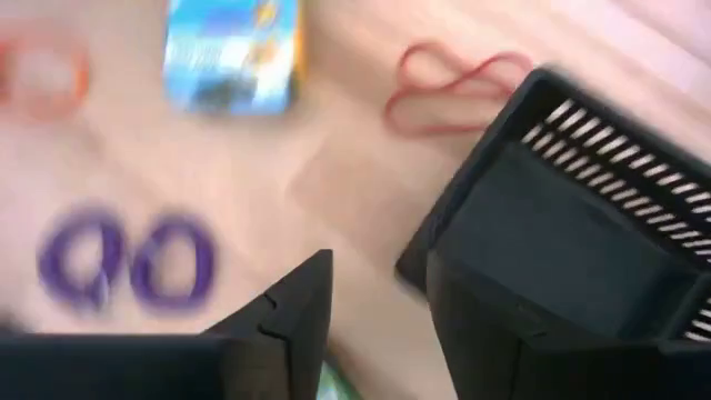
| camera range to the spot at (414, 39) (inches) | 8.5 |
| viewer distance to the spot at (602, 95) (inches) | 8.0 |
| measured distance the spot at (617, 22) to the spot at (414, 39) (inches) | 4.6 |
| the spot at (616, 233) camera distance (inches) | 7.7 |
| d(the spot at (564, 143), the spot at (664, 96)) (inches) | 3.1 |
| the spot at (21, 202) camera depth (inches) | 8.6 |
| range the spot at (602, 95) to the spot at (616, 233) (inches) | 3.1 |
